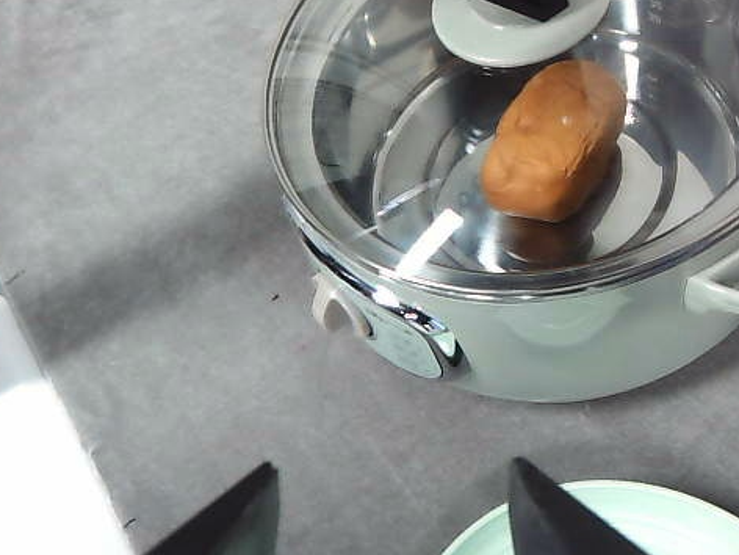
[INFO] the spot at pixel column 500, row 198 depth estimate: 34.7 centimeters
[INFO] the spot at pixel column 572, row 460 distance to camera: 35.6 centimeters
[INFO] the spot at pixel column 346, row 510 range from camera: 37.8 centimeters
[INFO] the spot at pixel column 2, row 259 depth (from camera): 54.2 centimeters
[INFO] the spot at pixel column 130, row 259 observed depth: 50.6 centimeters
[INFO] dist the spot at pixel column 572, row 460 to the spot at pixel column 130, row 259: 32.8 centimeters
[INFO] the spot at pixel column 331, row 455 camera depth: 39.5 centimeters
